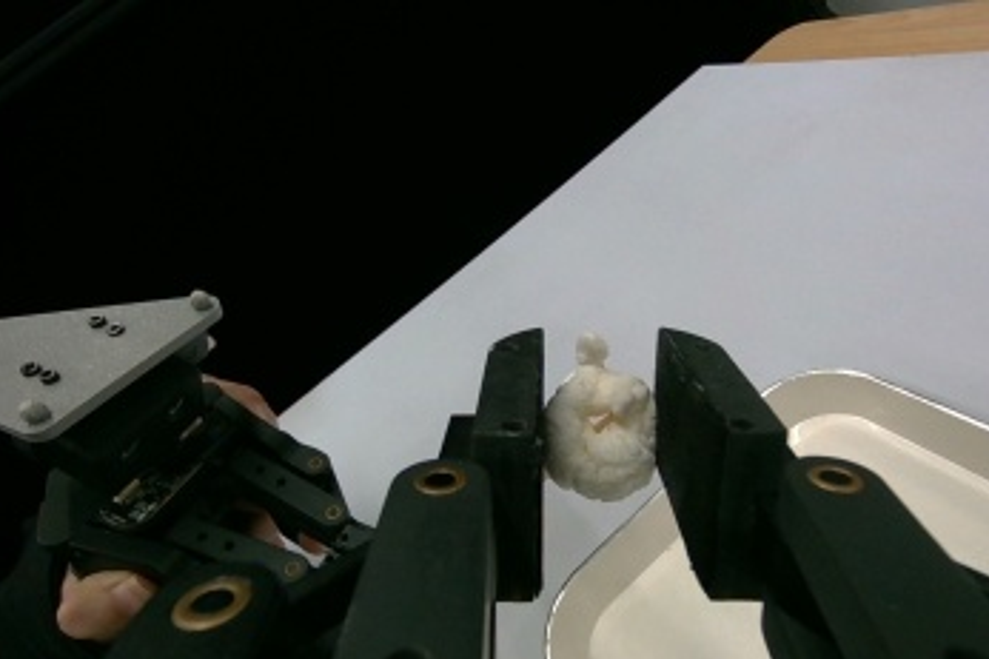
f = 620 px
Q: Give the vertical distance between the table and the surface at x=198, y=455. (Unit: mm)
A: 118 millimeters
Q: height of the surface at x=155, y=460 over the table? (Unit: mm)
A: 128 millimeters
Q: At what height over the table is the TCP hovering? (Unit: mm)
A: 124 millimeters
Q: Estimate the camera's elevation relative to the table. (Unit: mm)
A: 191 millimeters
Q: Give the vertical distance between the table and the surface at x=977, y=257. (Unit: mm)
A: 0 millimeters
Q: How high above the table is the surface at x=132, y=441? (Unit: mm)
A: 140 millimeters
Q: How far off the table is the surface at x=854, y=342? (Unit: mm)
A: 0 millimeters
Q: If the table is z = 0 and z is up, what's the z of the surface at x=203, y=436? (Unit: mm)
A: 121 millimeters
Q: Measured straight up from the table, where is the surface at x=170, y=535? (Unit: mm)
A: 110 millimeters
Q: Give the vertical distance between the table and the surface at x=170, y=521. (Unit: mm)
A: 112 millimeters
